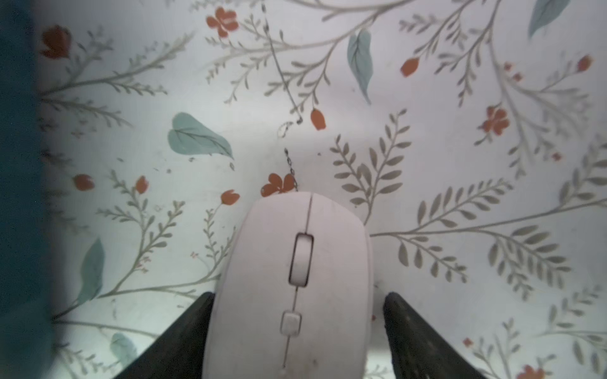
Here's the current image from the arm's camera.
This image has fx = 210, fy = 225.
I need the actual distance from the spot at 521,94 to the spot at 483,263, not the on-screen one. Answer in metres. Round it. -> 0.08 m
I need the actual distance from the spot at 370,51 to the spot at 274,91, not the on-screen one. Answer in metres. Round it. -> 0.05 m
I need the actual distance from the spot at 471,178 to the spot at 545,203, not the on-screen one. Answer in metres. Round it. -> 0.04 m
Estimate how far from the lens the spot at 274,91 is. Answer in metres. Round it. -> 0.10 m
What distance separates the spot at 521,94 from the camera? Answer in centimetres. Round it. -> 10 cm
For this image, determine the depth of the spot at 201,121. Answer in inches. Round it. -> 4 in
